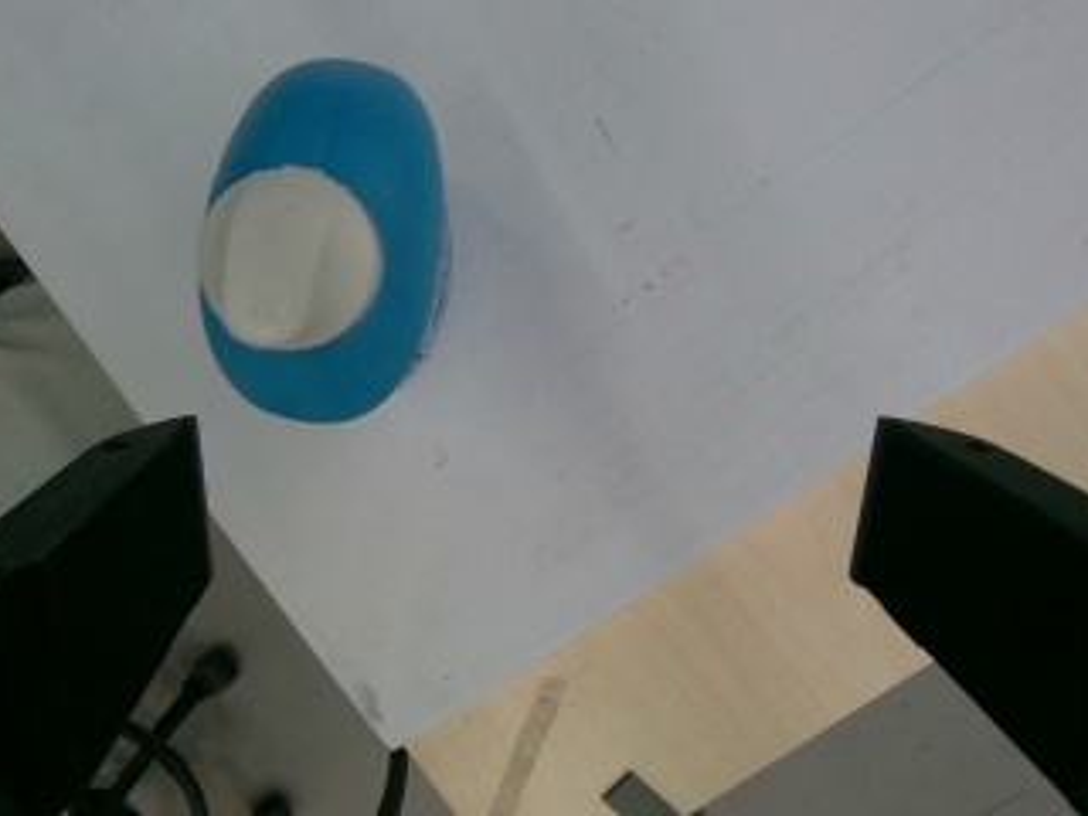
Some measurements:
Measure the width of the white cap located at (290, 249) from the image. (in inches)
1.2 inches
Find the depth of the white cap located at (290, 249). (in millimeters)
The white cap located at (290, 249) sits about 123 millimeters away.
